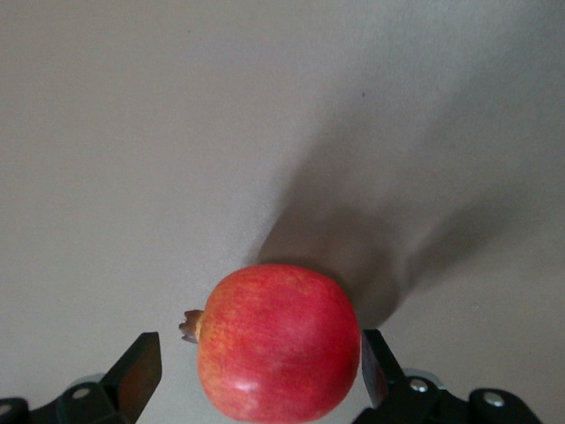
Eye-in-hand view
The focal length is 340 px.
Let me know the depth of the fruit @ (278, 344). 136 mm
How far back from the lens is pixel (495, 345)? 167 mm
Report the depth value at pixel (330, 306). 148 mm
Work out whether pixel (313, 43) or pixel (515, 79) is the more distant one. pixel (313, 43)
Is pixel (110, 105) farther from the camera than pixel (464, 101), or is it the other way around? pixel (110, 105)
what is distance between the fruit @ (278, 344) and pixel (330, 306) 28 mm
